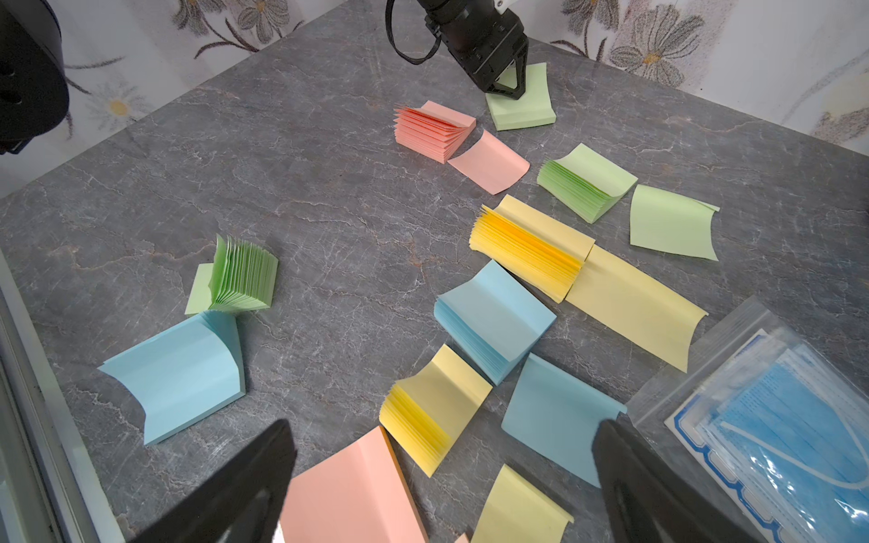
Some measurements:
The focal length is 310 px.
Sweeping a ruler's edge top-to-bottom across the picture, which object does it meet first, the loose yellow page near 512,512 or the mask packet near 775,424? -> the mask packet
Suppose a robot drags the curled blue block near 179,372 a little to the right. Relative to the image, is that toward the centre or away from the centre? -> toward the centre
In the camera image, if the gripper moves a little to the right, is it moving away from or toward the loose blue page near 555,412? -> toward
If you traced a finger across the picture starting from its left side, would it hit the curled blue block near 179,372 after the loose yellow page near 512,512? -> no
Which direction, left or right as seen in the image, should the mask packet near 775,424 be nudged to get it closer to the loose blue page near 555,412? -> left
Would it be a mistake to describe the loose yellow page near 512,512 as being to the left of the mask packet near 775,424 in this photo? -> no
